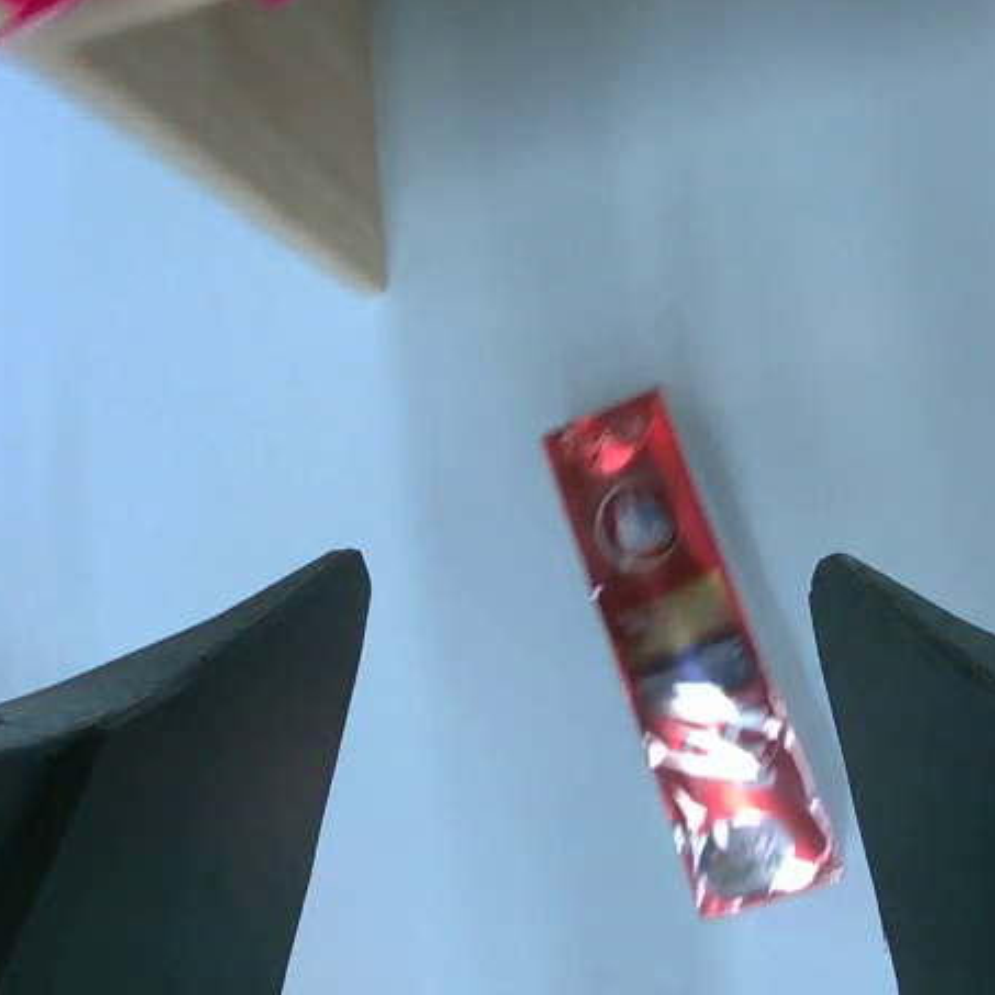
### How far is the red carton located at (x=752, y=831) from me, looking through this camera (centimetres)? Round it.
32 centimetres

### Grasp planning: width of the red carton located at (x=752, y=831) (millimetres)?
52 millimetres

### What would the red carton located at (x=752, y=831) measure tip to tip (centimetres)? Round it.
20 centimetres

